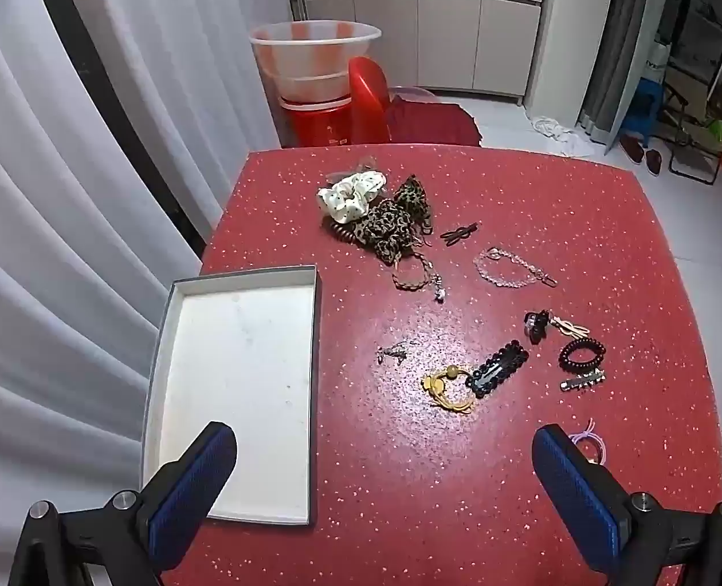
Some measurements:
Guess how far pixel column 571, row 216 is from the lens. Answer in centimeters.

48.3 centimeters.

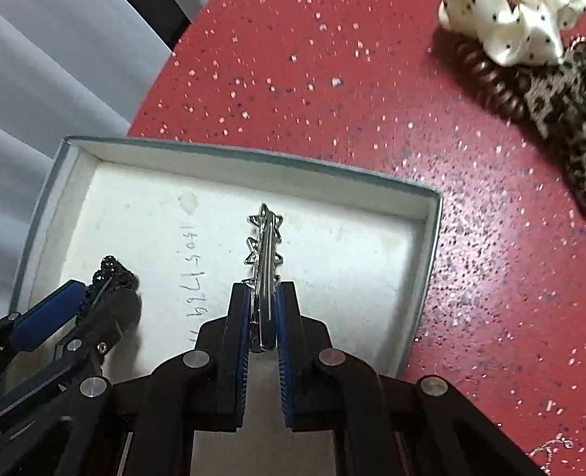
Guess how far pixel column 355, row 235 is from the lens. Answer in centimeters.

14.6 centimeters.

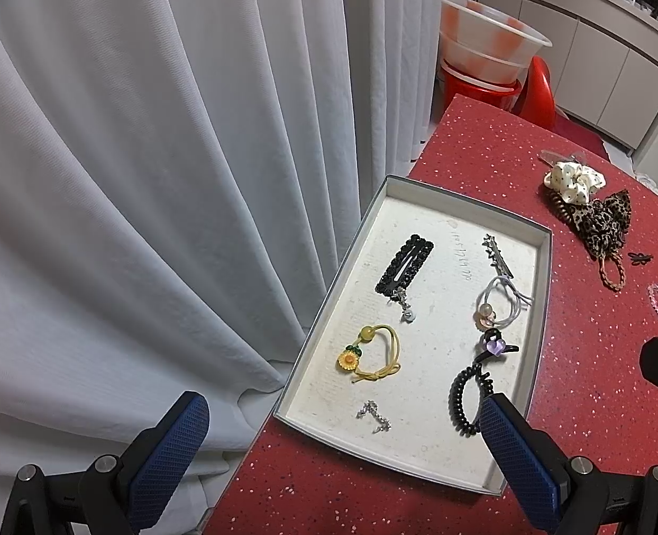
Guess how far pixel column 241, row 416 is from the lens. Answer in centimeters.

79.6 centimeters.

